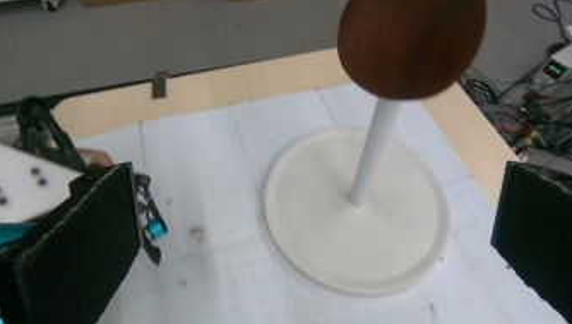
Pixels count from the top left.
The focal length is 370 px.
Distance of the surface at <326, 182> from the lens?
Approximately 0.434m.

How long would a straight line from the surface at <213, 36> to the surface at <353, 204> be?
Approximately 1.358m.

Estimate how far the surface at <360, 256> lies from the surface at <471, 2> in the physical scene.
Approximately 0.265m.

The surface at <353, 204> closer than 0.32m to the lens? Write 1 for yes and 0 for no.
0

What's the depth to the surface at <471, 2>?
Approximately 0.189m.

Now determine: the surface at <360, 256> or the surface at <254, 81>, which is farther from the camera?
The surface at <254, 81>.

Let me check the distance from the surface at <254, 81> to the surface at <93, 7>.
Approximately 1.508m.

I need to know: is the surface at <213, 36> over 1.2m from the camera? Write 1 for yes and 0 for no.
1

